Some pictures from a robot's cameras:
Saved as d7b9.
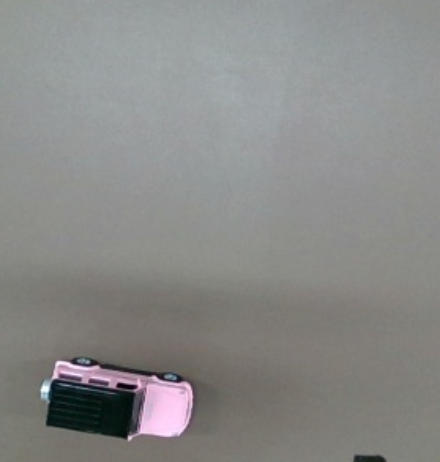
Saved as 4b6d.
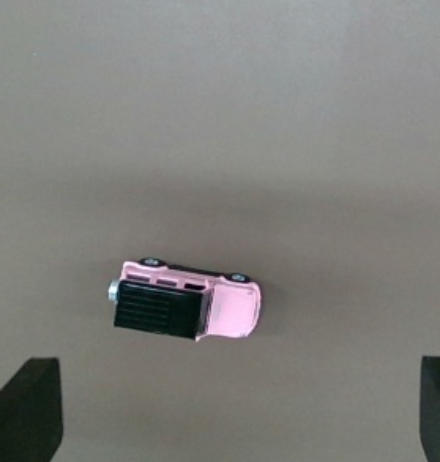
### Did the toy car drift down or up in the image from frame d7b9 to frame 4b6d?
up

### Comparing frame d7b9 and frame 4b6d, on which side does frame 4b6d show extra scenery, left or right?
left

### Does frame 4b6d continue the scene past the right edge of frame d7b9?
no

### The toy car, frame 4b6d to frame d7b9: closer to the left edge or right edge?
left edge

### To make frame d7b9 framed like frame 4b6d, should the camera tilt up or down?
down

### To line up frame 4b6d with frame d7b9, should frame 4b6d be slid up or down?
down

